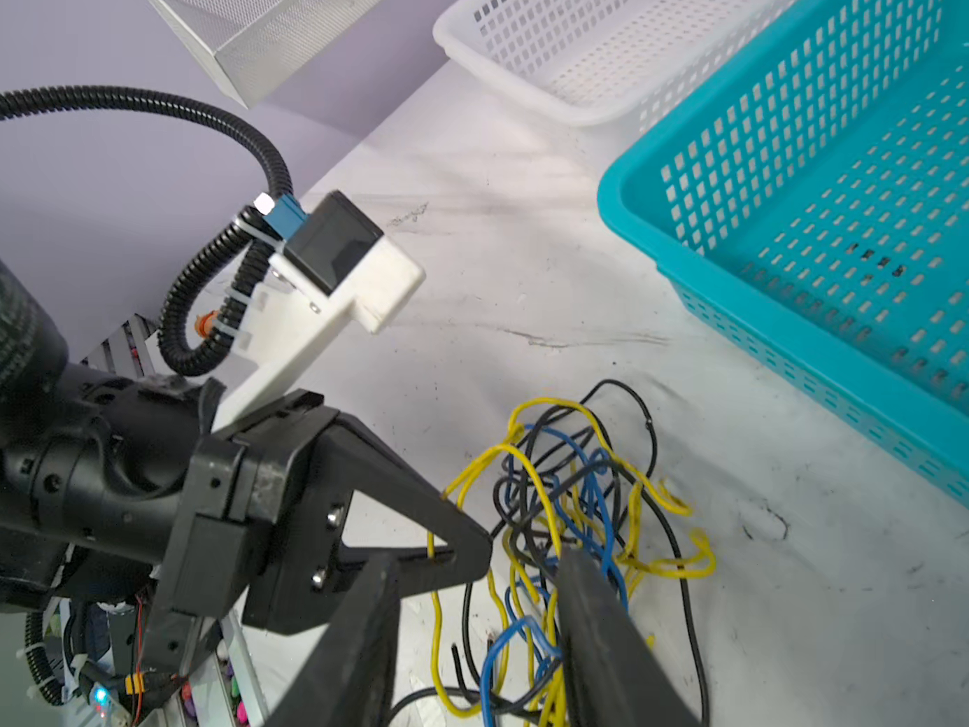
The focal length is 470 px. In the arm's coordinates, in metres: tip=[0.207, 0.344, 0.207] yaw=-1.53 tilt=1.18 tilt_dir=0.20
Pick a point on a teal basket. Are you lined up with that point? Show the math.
Teal basket: pixel (888, 201)
Going straight down, the gripper lands at: (610, 655)
Error right in the picture: about 0.217 m
Error up in the picture: about 0.212 m
Picture right, in the arm's axes = (cos(yaw), sin(yaw)) = (cos(-1.53), sin(-1.53)) = (0.041, -0.999)
Picture up, in the arm's axes = (-sin(yaw), cos(yaw)) = (0.999, 0.041)
Move = error right * picture right + error up * picture up = 0.217 * (0.041, -0.999) + 0.212 * (0.999, 0.041) = (0.221, -0.208) m
Target = tip + move = (0.207, 0.344) + (0.221, -0.208) = (0.428, 0.136) m
Distance to move = sqrt(0.221^2 + (-0.208)^2) = 0.303 m
Lined up (within 0.02 m)? 0.303 >= 0.02, so no
